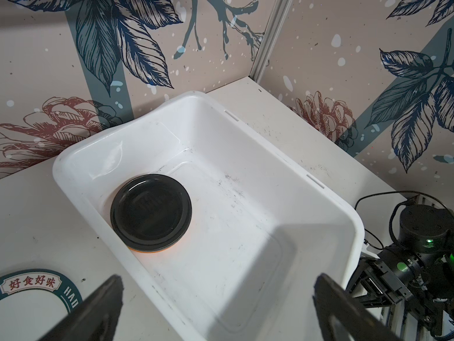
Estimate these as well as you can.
Fingertips to the white plastic bin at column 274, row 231, what's the distance in m? 0.393 m in a straight line.
In this wrist-cam shot, is the black plate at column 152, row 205 on the left or the right side of the fingers? Should be left.
what depth is the black plate at
Measure in m. Estimated at 0.401 m.
